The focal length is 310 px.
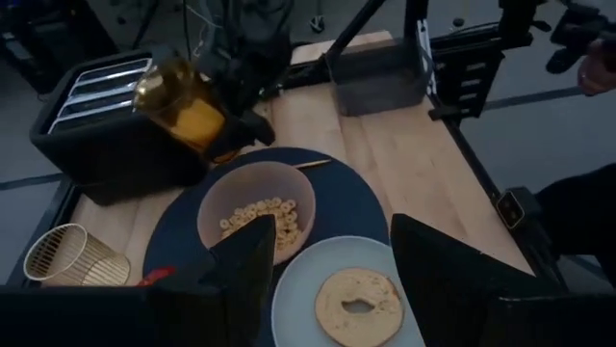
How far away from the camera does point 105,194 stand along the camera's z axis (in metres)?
0.56

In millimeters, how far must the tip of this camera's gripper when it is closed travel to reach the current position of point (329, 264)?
344

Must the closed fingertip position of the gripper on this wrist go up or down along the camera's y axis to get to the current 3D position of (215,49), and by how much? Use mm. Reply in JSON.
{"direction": "up", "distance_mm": 185}

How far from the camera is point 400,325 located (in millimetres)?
369

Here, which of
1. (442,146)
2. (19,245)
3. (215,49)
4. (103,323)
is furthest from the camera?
(19,245)

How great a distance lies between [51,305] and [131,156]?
21.61 inches

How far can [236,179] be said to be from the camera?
49.3 cm

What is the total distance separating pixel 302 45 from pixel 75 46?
2469 mm

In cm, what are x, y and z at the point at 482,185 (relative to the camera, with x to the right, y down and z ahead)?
(27.7, 1.4, 49.7)

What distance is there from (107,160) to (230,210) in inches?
8.70

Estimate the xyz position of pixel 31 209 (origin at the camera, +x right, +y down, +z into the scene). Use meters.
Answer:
(-1.649, 0.195, 1.823)

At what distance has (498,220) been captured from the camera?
45.7 cm

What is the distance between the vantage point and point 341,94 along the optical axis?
24.00 inches

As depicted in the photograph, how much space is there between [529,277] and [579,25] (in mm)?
544

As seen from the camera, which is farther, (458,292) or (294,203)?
(294,203)

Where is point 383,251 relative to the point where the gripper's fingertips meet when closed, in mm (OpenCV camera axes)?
(92, 84, 322)

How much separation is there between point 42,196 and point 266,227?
2.41m

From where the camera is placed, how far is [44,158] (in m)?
2.11

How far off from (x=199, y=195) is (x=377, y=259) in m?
0.33

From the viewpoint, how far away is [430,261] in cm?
7.9

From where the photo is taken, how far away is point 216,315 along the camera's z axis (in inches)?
2.19

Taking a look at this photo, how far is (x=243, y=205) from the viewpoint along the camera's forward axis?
0.51 metres

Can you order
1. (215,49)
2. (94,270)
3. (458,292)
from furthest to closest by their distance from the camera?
(94,270) > (215,49) > (458,292)

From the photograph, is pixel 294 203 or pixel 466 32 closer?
pixel 294 203

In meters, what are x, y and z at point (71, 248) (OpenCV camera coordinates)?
(-0.338, 0.102, 0.437)

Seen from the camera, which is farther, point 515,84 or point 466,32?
point 515,84

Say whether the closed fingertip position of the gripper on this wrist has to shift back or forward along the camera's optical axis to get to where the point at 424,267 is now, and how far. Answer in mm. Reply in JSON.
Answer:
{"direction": "back", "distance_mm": 27}
